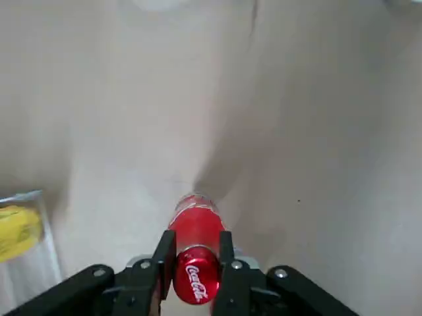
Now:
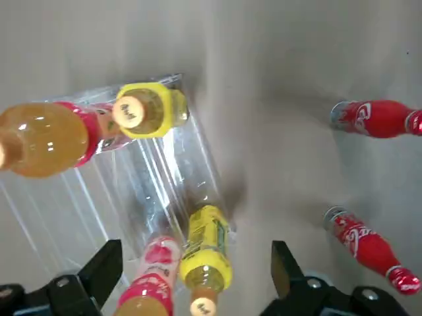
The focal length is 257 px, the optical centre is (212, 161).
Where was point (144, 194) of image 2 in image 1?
out of view
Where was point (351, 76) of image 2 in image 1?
[231, 217]
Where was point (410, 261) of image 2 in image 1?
out of view
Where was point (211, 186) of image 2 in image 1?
out of view
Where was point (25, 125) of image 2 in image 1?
out of view
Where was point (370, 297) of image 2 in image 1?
on the gripper
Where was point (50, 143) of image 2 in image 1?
out of view
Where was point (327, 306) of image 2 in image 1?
on the gripper
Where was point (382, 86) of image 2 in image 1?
[266, 233]
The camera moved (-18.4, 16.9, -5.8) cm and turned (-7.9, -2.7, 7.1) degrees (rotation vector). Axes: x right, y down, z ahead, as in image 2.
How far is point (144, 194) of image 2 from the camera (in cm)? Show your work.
In image 1: out of view, so can't triangulate
Depth by eye: about 47.8 cm
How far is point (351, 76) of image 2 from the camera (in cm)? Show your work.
In image 1: (231, 217)
Lens distortion: small
With the camera's turn undone = (231, 217) rotated by (7.9, 2.7, -7.1) degrees = (247, 178)
Parallax in x = 247 - 351 = -104 px
Pixels from centre = 247 - 212 = 35 px
Depth = (focal length * move right - pixels from centre * move ahead) / parallax = (257 * (-18.4) - 35 * (-5.8)) / (-104) = (-4728.8 - (-203)) / (-104) = -4525.8 / (-104) = 43.5 cm
